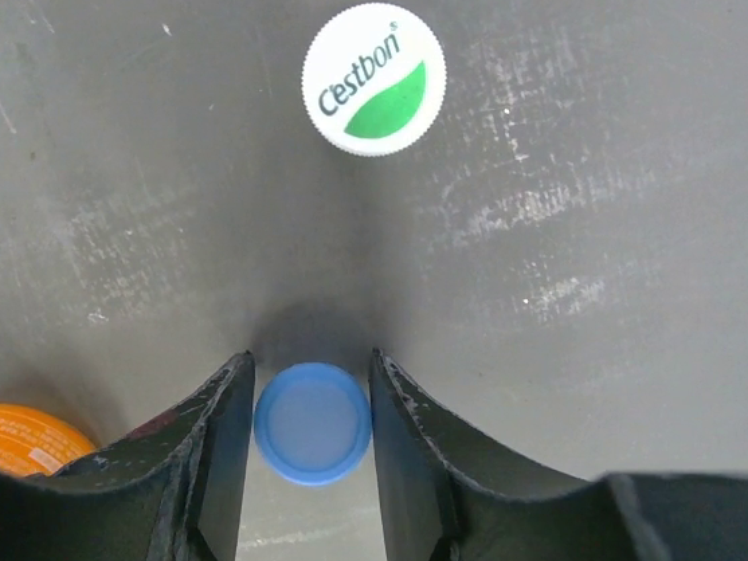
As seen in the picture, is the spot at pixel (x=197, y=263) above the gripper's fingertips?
Yes.
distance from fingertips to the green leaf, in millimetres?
Around 71 mm, I'd say.
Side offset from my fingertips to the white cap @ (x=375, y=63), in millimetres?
15 mm to the right, approximately.
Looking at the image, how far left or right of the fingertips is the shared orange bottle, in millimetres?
84 mm to the left, approximately.
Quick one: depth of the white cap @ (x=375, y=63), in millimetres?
It's 115 mm away.
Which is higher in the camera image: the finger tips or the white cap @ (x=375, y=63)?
The white cap @ (x=375, y=63) is higher in the camera image.
